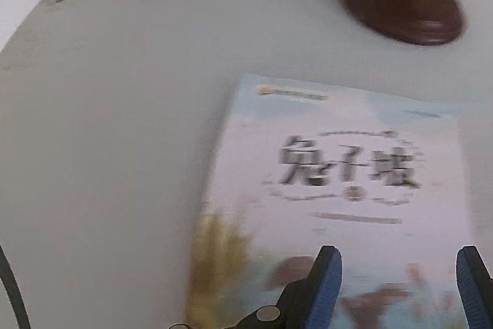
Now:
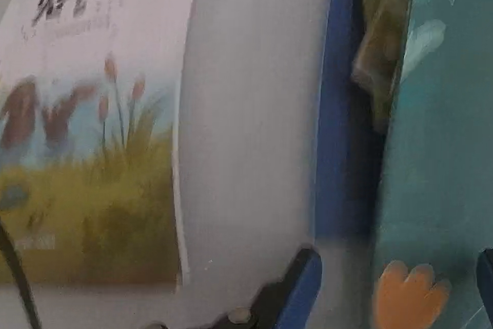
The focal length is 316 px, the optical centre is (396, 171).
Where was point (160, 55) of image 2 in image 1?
[450, 267]
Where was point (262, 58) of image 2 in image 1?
out of view
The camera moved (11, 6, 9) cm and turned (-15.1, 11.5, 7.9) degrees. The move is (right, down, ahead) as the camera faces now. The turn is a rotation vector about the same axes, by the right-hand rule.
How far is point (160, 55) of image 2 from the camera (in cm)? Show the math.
Same point in image 1: (450, 267)
Lens distortion: too large to triangulate
Depth by eye ≈ 11.0 cm
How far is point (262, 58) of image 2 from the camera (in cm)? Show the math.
Same point in image 1: out of view, so can't triangulate
Depth by eye ≈ 13.5 cm
